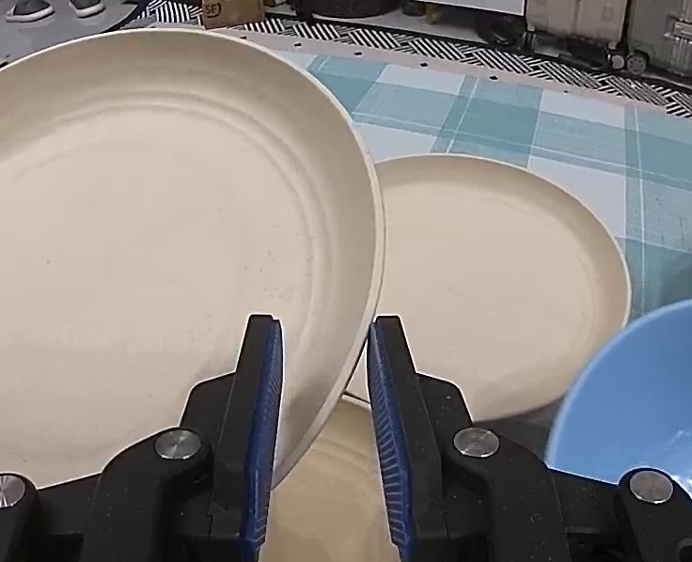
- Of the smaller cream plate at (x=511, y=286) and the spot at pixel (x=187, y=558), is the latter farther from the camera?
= No.
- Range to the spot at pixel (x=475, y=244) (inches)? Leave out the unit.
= 15
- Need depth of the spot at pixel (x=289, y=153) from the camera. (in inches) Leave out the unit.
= 7
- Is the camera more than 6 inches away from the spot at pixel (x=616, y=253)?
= Yes.
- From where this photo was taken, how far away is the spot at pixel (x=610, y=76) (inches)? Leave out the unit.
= 60
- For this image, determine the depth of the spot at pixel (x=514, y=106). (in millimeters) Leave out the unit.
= 496
